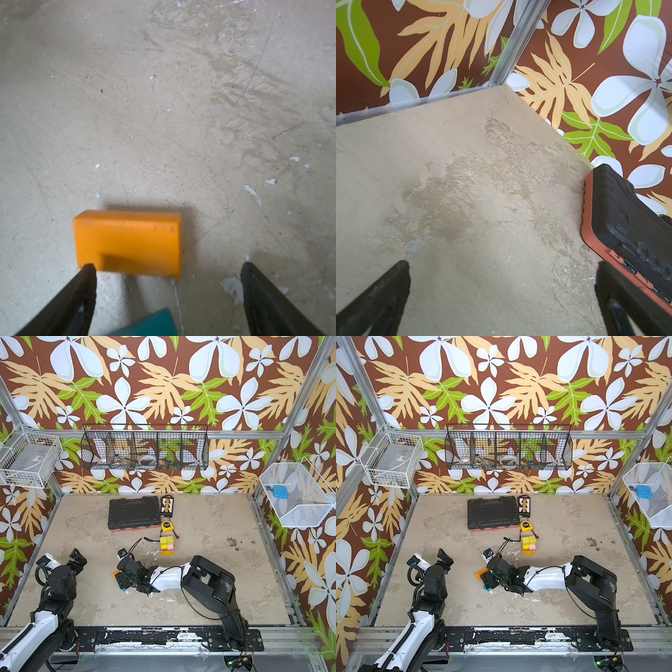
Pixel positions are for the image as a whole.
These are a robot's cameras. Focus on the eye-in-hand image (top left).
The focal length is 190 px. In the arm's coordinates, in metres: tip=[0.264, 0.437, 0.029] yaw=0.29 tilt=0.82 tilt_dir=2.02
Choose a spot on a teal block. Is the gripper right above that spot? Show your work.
Teal block: pixel (147, 323)
Where the gripper would land: (165, 274)
Offset right in the picture ≈ -0.011 m
Offset up in the picture ≈ -0.022 m
Picture right, in the arm's axes = (cos(yaw), sin(yaw)) = (cos(0.29), sin(0.29)) = (0.958, 0.286)
Picture up, in the arm's axes = (-sin(yaw), cos(yaw)) = (-0.286, 0.958)
Move = offset right × picture right + offset up × picture up = -0.011 × (0.958, 0.286) + (-0.022) × (-0.286, 0.958) = (-0.004, -0.024) m
Goal = tip + move = (0.264, 0.437) + (-0.004, -0.024) = (0.260, 0.413) m
Distance to move = √((-0.004)² + (-0.024)²) = 0.024 m
Lined up (within 0.02 m)? 0.024 ≥ 0.02, so no
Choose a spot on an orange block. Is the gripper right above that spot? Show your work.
Orange block: pixel (129, 242)
Where the gripper would land: (165, 274)
Offset right in the picture ≈ -0.019 m
Offset up in the picture ≈ 0.014 m
Picture right, in the arm's axes = (cos(yaw), sin(yaw)) = (cos(0.29), sin(0.29)) = (0.958, 0.286)
Picture up, in the arm's axes = (-sin(yaw), cos(yaw)) = (-0.286, 0.958)
Move = offset right × picture right + offset up × picture up = -0.019 × (0.958, 0.286) + 0.014 × (-0.286, 0.958) = (-0.022, 0.008) m
Goal = tip + move = (0.264, 0.437) + (-0.022, 0.008) = (0.242, 0.445) m
Distance to move = √((-0.022)² + 0.008²) = 0.023 m
Lined up (within 0.02 m)? 0.023 ≥ 0.02, so no
